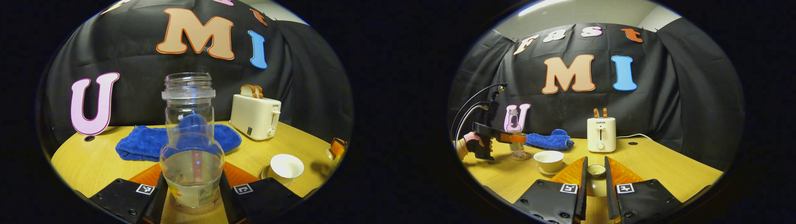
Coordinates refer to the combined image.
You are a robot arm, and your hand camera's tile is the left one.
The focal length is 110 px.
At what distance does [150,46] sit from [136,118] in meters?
0.353

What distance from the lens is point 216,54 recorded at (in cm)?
42.9

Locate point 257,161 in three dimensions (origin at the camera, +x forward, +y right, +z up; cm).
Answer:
(21.2, 14.8, -14.0)

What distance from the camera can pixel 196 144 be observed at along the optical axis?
0.255ft

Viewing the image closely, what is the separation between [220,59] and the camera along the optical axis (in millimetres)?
447

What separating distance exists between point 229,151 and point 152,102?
0.353 metres

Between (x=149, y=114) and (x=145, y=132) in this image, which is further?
(x=149, y=114)

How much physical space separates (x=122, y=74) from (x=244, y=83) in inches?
22.87

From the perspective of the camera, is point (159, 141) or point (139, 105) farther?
point (139, 105)

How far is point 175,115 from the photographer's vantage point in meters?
0.076

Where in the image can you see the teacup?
(287, 165)

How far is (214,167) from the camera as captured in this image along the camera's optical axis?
80 millimetres

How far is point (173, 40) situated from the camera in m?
0.343

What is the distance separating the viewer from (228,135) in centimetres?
29.1

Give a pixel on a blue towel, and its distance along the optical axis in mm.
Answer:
[147,145], 229 mm

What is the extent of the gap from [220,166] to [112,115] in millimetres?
482

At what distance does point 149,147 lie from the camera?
224mm

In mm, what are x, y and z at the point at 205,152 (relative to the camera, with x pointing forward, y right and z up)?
(79, 6, -37)

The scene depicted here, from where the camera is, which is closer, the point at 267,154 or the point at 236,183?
the point at 236,183

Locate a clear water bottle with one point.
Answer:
[191,148]
